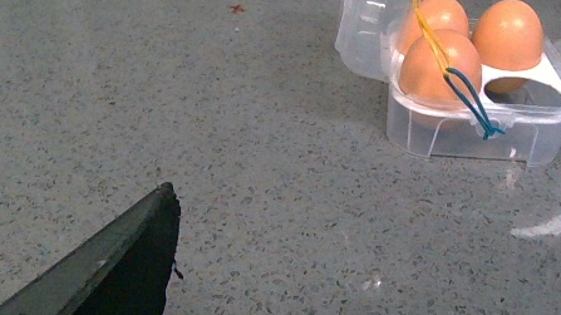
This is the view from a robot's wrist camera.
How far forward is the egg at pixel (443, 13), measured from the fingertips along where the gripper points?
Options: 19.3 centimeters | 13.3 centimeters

19.3 centimeters

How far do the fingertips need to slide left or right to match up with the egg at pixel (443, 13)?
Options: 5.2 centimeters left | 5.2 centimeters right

5.2 centimeters right

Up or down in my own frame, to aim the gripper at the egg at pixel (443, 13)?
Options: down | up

down

